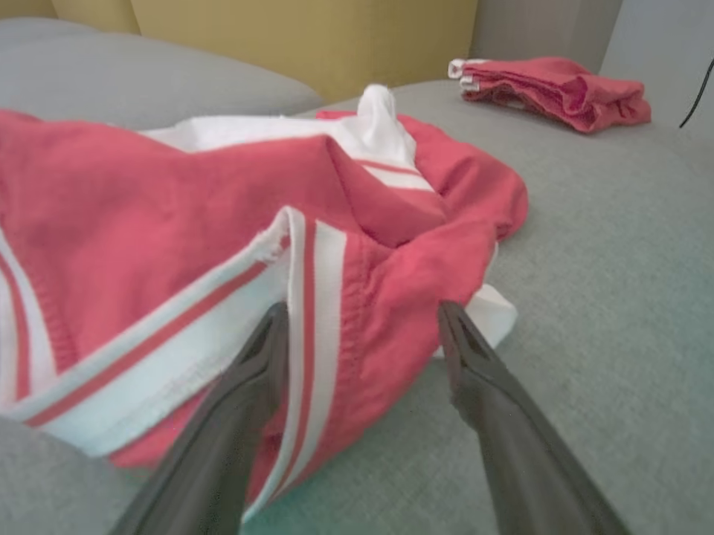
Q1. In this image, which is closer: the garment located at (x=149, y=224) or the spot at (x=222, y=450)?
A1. the spot at (x=222, y=450)

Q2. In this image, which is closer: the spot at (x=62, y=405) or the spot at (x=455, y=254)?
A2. the spot at (x=62, y=405)

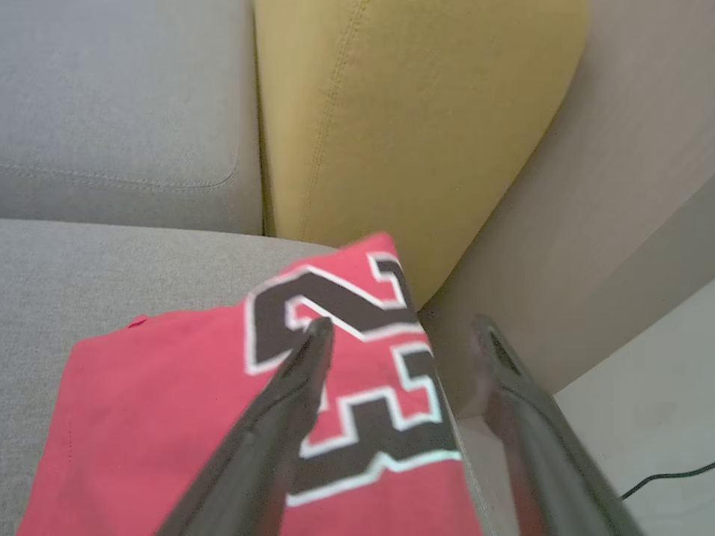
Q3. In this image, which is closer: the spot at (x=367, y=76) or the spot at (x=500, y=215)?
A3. the spot at (x=367, y=76)

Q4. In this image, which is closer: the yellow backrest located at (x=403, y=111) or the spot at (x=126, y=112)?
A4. the yellow backrest located at (x=403, y=111)

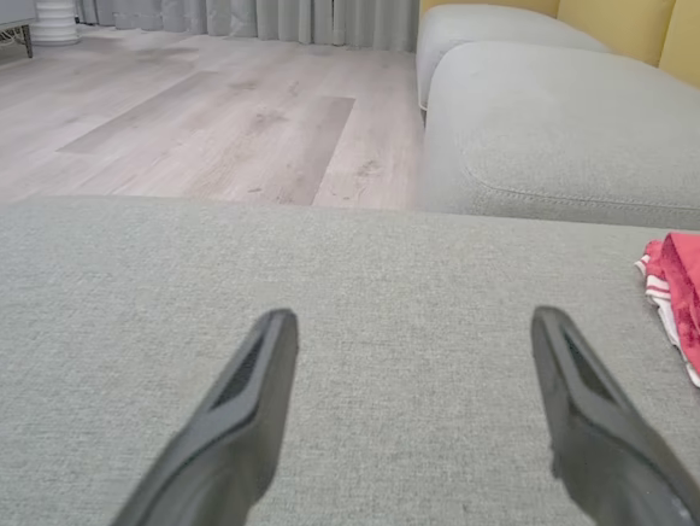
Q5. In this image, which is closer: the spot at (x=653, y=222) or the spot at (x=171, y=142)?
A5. the spot at (x=653, y=222)

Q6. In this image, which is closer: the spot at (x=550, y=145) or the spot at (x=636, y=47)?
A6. the spot at (x=550, y=145)

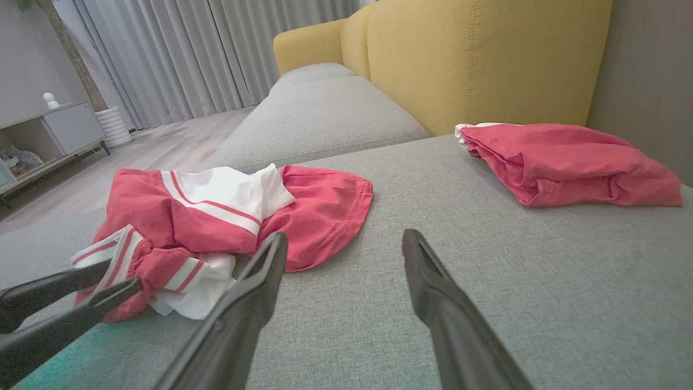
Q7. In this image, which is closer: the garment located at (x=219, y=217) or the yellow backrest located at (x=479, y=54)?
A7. the garment

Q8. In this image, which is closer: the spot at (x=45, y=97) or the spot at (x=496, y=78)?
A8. the spot at (x=496, y=78)

